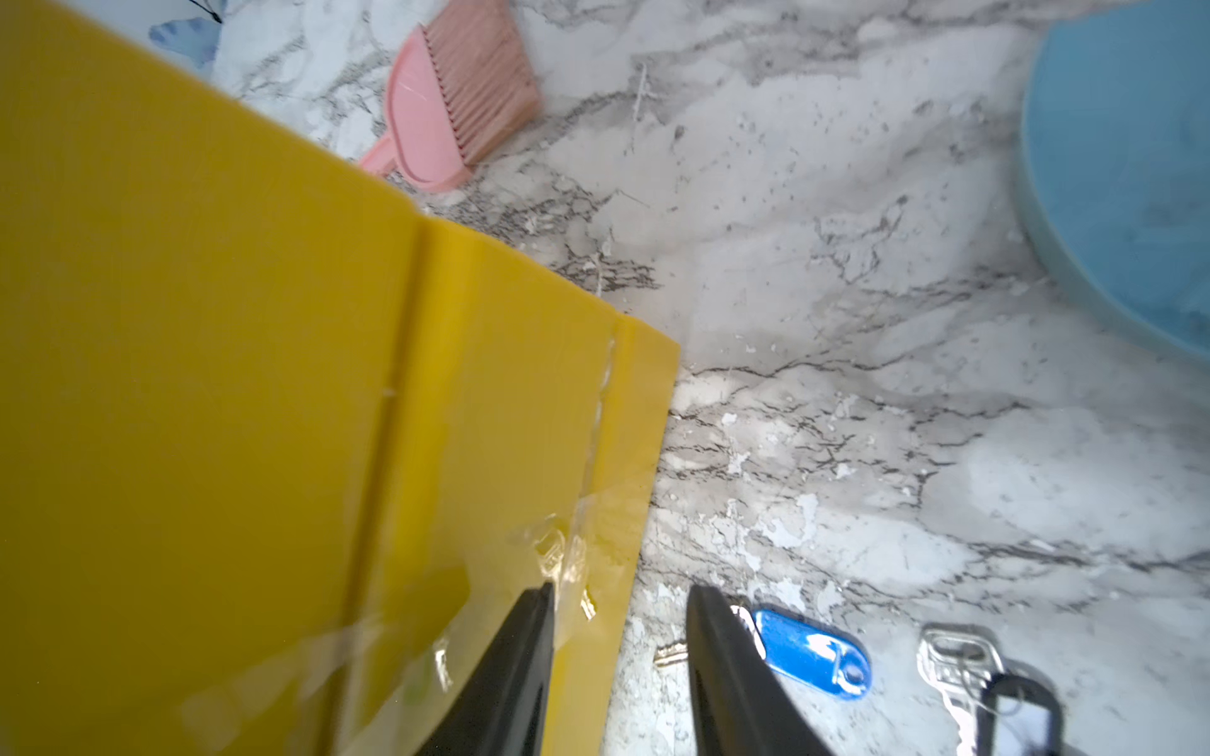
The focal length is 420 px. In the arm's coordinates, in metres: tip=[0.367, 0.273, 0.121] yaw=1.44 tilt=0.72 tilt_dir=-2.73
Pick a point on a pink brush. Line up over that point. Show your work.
Pink brush: pixel (459, 98)
Going straight down, the gripper lands at: (710, 526)
Error right in the image ≈ -0.152 m
Error up in the image ≈ 0.241 m
Image right, in the arm's axes = (cos(yaw), sin(yaw)) = (cos(1.44), sin(1.44)) = (0.130, 0.991)
Image up, in the arm's axes = (-sin(yaw), cos(yaw)) = (-0.991, 0.130)
Move = error right × image right + error up × image up = -0.152 × (0.130, 0.991) + 0.241 × (-0.991, 0.130) = (-0.259, -0.119) m
Goal = tip + move = (0.367, 0.273) + (-0.259, -0.119) = (0.108, 0.154) m
Distance to move = √((-0.259)² + (-0.119)²) = 0.285 m
Lined up before moving (within 0.02 m)? 0.285 ≥ 0.02, so no
